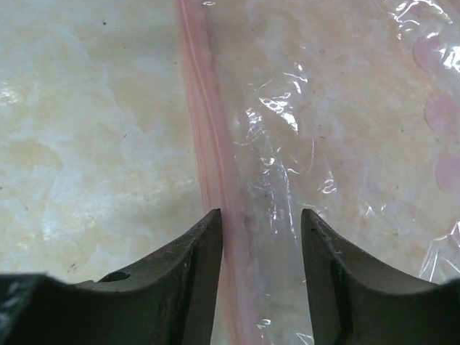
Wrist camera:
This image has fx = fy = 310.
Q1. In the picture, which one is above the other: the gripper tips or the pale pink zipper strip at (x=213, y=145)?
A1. the pale pink zipper strip at (x=213, y=145)

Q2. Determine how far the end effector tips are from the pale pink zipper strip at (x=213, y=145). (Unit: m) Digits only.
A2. 0.047

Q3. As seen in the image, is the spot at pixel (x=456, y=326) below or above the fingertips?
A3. below

